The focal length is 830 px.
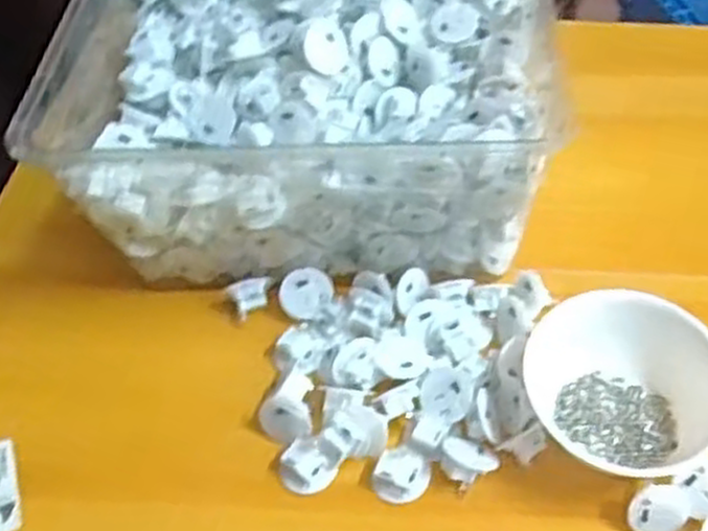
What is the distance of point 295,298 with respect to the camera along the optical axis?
54.0 centimetres

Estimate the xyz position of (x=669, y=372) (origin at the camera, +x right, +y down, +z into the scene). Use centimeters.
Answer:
(19.0, 6.5, 47.8)

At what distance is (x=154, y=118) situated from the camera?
0.575 metres

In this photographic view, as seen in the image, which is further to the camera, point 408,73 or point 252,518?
point 408,73

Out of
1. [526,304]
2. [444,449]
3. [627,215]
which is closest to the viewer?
[444,449]

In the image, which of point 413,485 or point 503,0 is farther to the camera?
point 503,0

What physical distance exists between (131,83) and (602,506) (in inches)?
15.61

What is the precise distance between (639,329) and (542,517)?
126 mm

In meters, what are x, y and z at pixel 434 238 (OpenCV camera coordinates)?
(0.052, -0.017, 0.521)

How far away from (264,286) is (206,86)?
140mm

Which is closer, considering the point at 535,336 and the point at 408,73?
the point at 535,336

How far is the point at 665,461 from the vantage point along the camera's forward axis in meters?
0.450

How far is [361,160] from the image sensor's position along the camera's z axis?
0.475 m

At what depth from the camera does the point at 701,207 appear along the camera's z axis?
561mm

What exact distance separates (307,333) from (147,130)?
0.173 metres

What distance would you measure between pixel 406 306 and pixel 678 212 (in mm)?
211

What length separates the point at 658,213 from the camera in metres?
0.568

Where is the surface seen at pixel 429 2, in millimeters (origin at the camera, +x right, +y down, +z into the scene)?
(53, -183, 568)

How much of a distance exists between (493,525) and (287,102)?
0.288m

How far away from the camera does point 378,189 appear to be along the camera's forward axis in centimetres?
47.0

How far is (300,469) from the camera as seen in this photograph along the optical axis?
478 millimetres

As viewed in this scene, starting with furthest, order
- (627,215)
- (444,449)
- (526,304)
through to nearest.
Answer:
1. (627,215)
2. (526,304)
3. (444,449)

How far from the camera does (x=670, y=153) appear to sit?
22.35 inches
